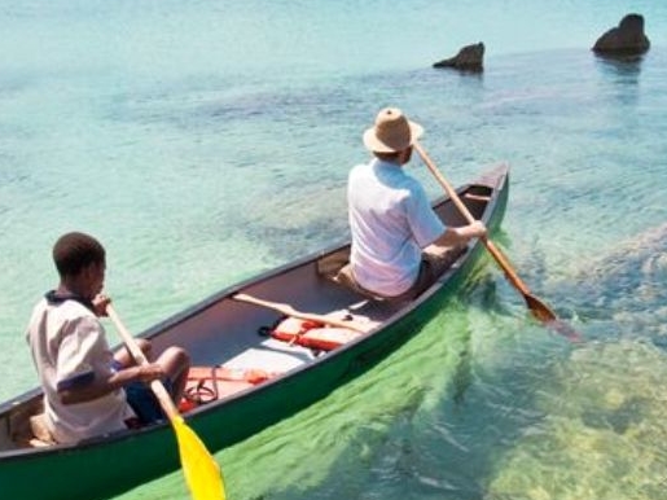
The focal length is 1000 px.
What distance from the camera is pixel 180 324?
980 centimetres

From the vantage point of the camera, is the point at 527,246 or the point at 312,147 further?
the point at 312,147

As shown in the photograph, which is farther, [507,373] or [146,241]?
[146,241]

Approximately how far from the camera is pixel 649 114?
26.8 meters

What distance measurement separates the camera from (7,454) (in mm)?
6896

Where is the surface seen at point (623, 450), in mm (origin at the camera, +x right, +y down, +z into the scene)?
(2683, 1847, 9065)

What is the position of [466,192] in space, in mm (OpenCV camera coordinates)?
(2022, -868, 14941)

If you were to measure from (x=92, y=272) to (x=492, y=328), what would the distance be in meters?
6.35

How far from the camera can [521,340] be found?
38.6 feet

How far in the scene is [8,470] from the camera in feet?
22.9

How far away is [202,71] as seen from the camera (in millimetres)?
37221

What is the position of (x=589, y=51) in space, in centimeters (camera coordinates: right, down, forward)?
(1096, -848, 4191)

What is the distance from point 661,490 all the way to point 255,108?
870 inches

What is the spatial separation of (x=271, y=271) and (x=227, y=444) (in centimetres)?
294

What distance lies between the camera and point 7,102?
30.7m

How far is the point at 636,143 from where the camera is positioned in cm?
2296

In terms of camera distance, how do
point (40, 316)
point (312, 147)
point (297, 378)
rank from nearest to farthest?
1. point (40, 316)
2. point (297, 378)
3. point (312, 147)

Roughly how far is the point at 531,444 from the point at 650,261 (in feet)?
19.7

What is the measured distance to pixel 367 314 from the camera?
1096 centimetres

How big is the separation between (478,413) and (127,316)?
5.05 metres

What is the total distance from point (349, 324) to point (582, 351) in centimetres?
288

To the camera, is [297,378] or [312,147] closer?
[297,378]

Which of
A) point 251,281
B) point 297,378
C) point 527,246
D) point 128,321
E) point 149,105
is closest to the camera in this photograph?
point 297,378
